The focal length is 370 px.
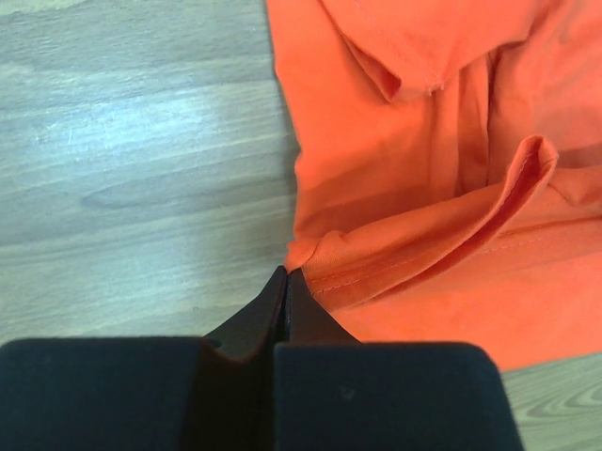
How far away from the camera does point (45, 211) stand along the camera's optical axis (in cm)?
17.3

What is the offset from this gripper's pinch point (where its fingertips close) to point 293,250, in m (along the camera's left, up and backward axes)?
(-0.002, 0.008, -0.009)

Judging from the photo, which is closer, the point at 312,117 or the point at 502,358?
the point at 312,117

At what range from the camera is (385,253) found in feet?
0.55

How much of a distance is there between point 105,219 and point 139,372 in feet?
0.55

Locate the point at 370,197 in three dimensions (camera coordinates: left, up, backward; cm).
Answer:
(-3.4, 1.7, -18.9)

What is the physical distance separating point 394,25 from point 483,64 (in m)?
0.05

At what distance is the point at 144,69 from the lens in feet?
0.53

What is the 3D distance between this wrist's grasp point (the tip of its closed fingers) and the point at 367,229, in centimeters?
4.2

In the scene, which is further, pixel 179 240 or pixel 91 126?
pixel 179 240

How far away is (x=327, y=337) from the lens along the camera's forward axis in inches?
3.12

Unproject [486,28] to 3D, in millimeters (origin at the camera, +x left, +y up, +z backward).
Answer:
(-79, 87, -156)

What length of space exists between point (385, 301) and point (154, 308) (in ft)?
0.41

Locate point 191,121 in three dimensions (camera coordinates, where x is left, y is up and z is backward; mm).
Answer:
(52, 51, -170)

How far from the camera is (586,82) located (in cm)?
18.2

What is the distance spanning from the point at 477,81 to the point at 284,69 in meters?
0.09

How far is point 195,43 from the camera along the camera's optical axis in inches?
6.32

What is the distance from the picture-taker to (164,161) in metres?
0.17

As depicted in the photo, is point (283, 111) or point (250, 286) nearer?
point (283, 111)

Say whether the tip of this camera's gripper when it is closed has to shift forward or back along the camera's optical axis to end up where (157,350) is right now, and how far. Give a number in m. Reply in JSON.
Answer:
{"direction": "back", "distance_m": 0.116}

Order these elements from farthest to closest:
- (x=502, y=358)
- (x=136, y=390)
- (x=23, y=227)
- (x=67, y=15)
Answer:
(x=502, y=358)
(x=23, y=227)
(x=67, y=15)
(x=136, y=390)

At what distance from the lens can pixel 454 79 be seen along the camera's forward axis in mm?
168

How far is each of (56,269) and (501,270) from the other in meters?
0.23

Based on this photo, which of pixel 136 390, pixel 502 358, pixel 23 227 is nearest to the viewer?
pixel 136 390

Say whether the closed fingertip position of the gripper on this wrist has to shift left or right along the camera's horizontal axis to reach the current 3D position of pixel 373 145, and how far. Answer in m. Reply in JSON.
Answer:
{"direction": "right", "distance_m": 0.040}

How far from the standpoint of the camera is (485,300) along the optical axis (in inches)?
8.38
